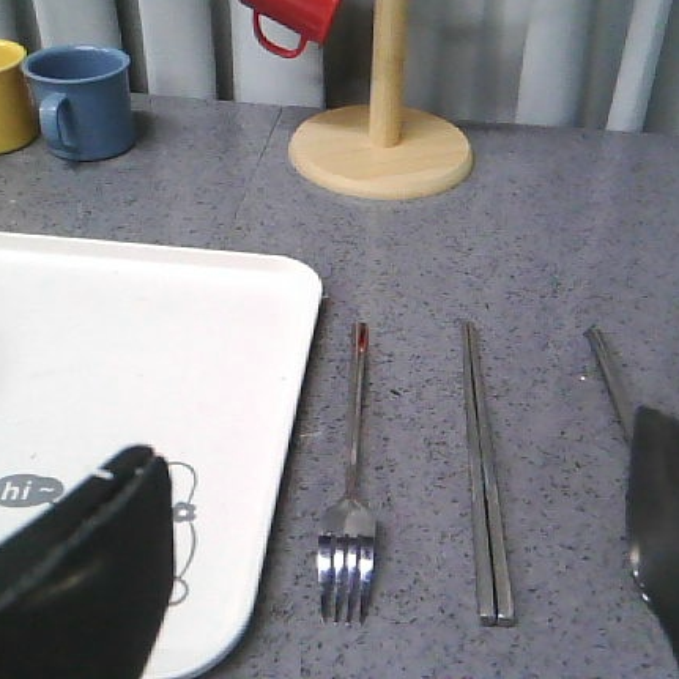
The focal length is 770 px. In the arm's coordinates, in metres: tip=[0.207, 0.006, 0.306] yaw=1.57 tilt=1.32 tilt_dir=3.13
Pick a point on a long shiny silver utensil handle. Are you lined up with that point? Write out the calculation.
Long shiny silver utensil handle: pixel (495, 599)
Where the gripper would land if it went straight down: below the picture
Gap right in the picture ≈ 0.041 m
Gap up in the picture ≈ 0.111 m
Picture right, in the arm's axes = (cos(yaw), sin(yaw)) = (cos(1.57), sin(1.57)) = (0.001, 1.000)
Picture up, in the arm's axes = (-sin(yaw), cos(yaw)) = (-1.000, 0.001)
Move = gap right × picture right + gap up × picture up = 0.041 × (0.001, 1.000) + 0.111 × (-1.000, 0.001) = (-0.111, 0.041) m
Goal = tip + move = (0.207, 0.006) + (-0.111, 0.041) = (0.096, 0.047) m
Length of the move = √((-0.111)² + 0.041²) = 0.118 m
Lined up (within 0.02 m)? 0.118 ≥ 0.02, so no
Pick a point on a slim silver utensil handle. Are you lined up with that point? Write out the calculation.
Slim silver utensil handle: pixel (358, 364)
Where the gripper would land if it went straight down: below the picture
Gap right in the picture ≈ -0.020 m
Gap up in the picture ≈ 0.247 m
Picture right, in the arm's axes = (cos(yaw), sin(yaw)) = (cos(1.57), sin(1.57)) = (0.001, 1.000)
Picture up, in the arm's axes = (-sin(yaw), cos(yaw)) = (-1.000, 0.001)
Move = gap right × picture right + gap up × picture up = -0.020 × (0.001, 1.000) + 0.247 × (-1.000, 0.001) = (-0.247, -0.020) m
Goal = tip + move = (0.207, 0.006) + (-0.247, -0.020) = (-0.040, -0.014) m
Length of the move = √((-0.247)² + (-0.020)²) = 0.248 m
Lined up (within 0.02 m)? 0.248 ≥ 0.02, so no
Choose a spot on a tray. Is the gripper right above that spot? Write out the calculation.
Tray: pixel (85, 348)
Where the gripper would land if it went straight down: below the picture
Gap right in the picture ≈ -0.167 m
Gap up in the picture ≈ 0.249 m
Picture right, in the arm's axes = (cos(yaw), sin(yaw)) = (cos(1.57), sin(1.57)) = (0.001, 1.000)
Picture up, in the arm's axes = (-sin(yaw), cos(yaw)) = (-1.000, 0.001)
Move = gap right × picture right + gap up × picture up = -0.167 × (0.001, 1.000) + 0.249 × (-1.000, 0.001) = (-0.249, -0.167) m
Goal = tip + move = (0.207, 0.006) + (-0.249, -0.167) = (-0.042, -0.161) m
Length of the move = √((-0.249)² + (-0.167)²) = 0.300 m
Lined up (within 0.02 m)? 0.300 ≥ 0.02, so no
